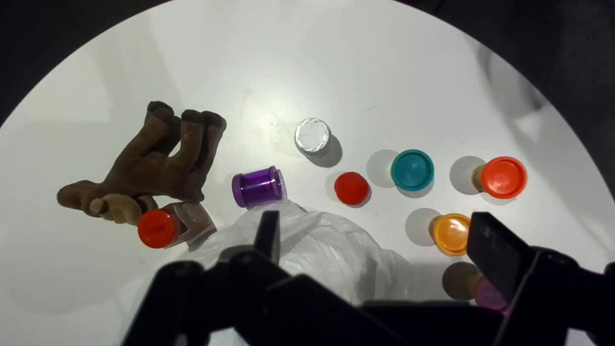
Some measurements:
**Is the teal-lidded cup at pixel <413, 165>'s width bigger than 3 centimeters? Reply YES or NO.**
YES

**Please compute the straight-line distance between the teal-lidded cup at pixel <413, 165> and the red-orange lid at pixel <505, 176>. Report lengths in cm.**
Around 11.1 centimeters

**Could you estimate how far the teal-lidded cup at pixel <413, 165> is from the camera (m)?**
Around 0.433 meters

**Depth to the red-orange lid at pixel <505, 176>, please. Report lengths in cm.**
Around 42.9 centimeters

